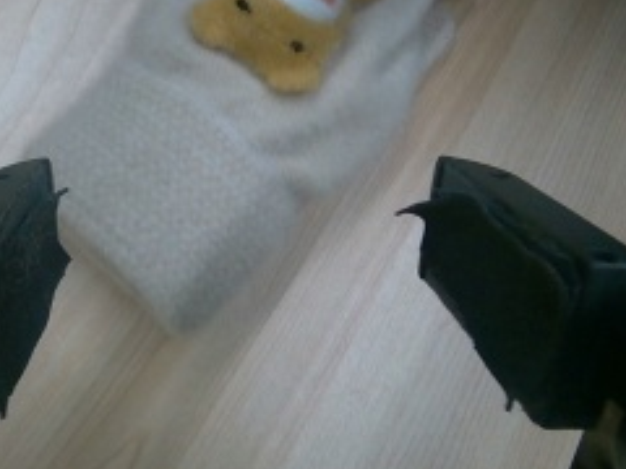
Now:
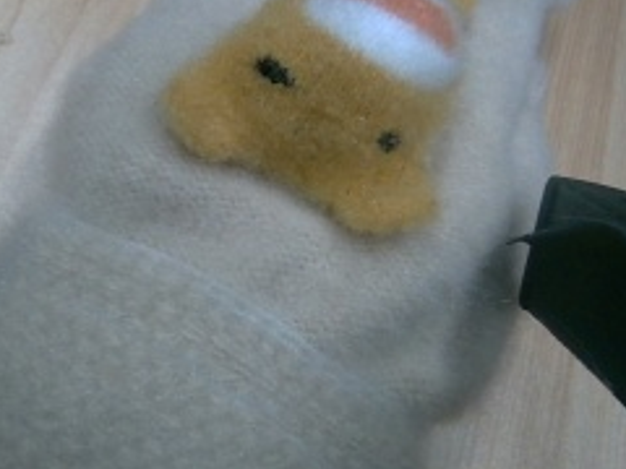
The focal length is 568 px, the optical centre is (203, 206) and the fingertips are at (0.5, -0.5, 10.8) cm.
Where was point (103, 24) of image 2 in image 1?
out of view
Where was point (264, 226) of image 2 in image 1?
[230, 81]
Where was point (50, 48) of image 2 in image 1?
out of view
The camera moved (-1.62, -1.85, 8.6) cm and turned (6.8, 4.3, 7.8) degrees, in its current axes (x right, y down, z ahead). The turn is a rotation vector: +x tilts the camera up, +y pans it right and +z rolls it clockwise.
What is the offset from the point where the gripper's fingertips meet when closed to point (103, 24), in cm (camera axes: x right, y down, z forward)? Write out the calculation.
Same point in image 1: out of view, so can't triangulate
Estimated depth ≈ 14.6 cm
Right of the camera = (x − centre x) × depth ÷ focal length = (103 − 203) × 14.6 ÷ 568 = -2.6 cm
Down from the camera = (y − centre y) × depth ÷ focal length = (24 − 206) × 14.6 ÷ 568 = -4.7 cm
Offset = (right, down, depth) − fingertips = (-2.6, -4.7, 14.6) − (0.5, -0.5, 10.8) = (-3.1, -4.2, 3.8) cm
Between the fingers? no
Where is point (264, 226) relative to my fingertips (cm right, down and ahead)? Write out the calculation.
Same point in image 1: (230, 81)
Lens distortion: small
Corrected for the turn = (230, 81) rotated by (-6.8, -4.3, -7.8) degrees = (175, 150)
Parallax in x = 175 − 264 = -89 px
Pixels from centre = 175 − 203 = -28 px
Depth = (focal length × move right − pixels from centre × move ahead) ÷ parallax = (568 × (-1.62) − (-28) × 8.6) ÷ (-89) = (-920.16 − (-240.8)) ÷ (-89) = -679.36 ÷ (-89) = 7.6 cm
Right of the camera = (x − centre x) × depth ÷ focal length = (264 − 203) × 7.6 ÷ 568 = 0.8 cm
Down from the camera = (y − centre y) × depth ÷ focal length = (226 − 206) × 7.6 ÷ 568 = 0.3 cm
Offset = (right, down, depth) − fingertips = (0.8, 0.3, 7.6) − (0.5, -0.5, 10.8) = (0.3, 0.8, -3.2) cm
Between the fingers? maybe
